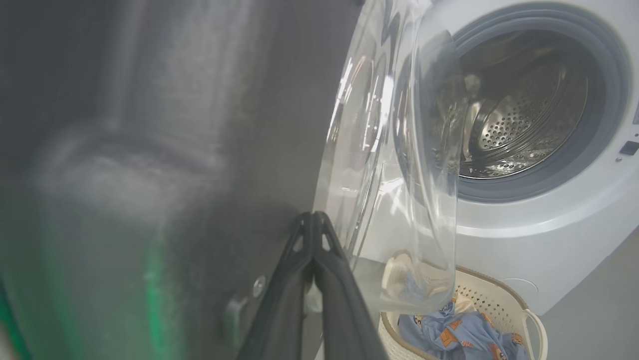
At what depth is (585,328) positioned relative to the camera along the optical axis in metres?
0.561

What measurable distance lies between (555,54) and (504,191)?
0.250 metres

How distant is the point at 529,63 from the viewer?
363 mm

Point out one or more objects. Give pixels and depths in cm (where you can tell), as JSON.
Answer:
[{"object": "perforated steel drum", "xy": [519, 125], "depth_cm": 42.2}, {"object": "washing machine door", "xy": [200, 125]}]

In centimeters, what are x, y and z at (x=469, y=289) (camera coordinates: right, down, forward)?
(34.2, 26.7, 55.1)

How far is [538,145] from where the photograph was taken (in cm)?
42.2

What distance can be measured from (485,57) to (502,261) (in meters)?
0.431

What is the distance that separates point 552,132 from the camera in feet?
1.330

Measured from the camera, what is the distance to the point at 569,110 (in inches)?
14.84

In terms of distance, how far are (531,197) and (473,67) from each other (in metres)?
0.279

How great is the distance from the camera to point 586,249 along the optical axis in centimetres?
45.3

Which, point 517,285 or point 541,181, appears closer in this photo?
point 541,181

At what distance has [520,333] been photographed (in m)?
0.450

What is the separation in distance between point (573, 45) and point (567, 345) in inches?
25.81

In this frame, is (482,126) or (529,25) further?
(482,126)

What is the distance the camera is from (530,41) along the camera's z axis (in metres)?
0.342

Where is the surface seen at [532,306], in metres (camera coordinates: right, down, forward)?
(0.516, 0.325, 0.568)

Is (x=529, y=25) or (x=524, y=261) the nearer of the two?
(x=529, y=25)
